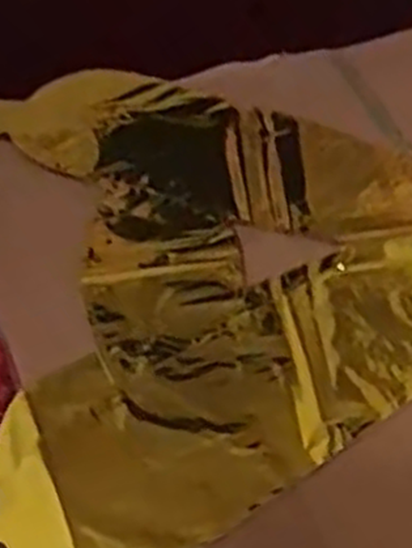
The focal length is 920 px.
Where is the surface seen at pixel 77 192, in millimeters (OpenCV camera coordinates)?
(-128, -80, 970)

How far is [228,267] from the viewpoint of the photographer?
22.89 inches

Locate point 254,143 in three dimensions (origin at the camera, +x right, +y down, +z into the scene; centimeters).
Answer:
(3.5, -9.2, 67.2)

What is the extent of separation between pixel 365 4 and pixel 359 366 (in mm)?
660

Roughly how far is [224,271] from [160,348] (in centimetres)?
6.7

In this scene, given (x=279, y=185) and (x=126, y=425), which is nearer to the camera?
(x=126, y=425)

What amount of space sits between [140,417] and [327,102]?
328 mm

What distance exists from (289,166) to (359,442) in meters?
0.240

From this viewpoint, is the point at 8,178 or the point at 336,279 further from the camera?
the point at 8,178

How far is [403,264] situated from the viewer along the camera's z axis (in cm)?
57.5

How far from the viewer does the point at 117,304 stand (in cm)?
57.3

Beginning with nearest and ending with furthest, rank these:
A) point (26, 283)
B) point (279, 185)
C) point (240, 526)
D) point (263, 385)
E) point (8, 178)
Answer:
point (240, 526) < point (263, 385) < point (279, 185) < point (8, 178) < point (26, 283)

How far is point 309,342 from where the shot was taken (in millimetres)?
540

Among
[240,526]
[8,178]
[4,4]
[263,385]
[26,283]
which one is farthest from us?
[26,283]

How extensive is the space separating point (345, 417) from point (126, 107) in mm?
309

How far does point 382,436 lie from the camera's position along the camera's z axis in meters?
0.497

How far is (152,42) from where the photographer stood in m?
1.011

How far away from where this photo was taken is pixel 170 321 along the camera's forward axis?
558 millimetres

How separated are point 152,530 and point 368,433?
0.128 metres

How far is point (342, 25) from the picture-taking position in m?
1.109

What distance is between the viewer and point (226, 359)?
0.540 meters

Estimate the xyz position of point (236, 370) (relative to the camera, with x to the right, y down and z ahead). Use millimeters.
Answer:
(17, 56, 533)
